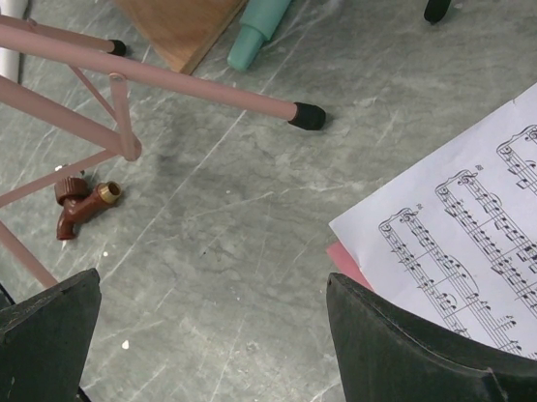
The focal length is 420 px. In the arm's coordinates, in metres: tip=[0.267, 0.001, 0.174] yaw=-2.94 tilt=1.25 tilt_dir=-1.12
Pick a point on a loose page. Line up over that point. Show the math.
Loose page: pixel (525, 214)
Where the gripper would land: (370, 317)
Offset right in the picture ~ 0.095 m
Offset up in the picture ~ 0.052 m
Picture right, in the arm's axes = (cos(yaw), sin(yaw)) = (cos(-2.94), sin(-2.94)) = (-0.980, -0.200)
Picture up, in the arm's axes = (-sin(yaw), cos(yaw)) = (0.200, -0.980)
Move = offset right * picture right + offset up * picture up = 0.095 * (-0.980, -0.200) + 0.052 * (0.200, -0.980) = (-0.083, -0.070) m
Target = tip + move = (0.267, 0.001) + (-0.083, -0.070) = (0.184, -0.069) m
Length of the move = sqrt((-0.083)**2 + (-0.070)**2) = 0.109 m
Lined up to begin with (within 0.02 m)? 0.109 >= 0.02, so no
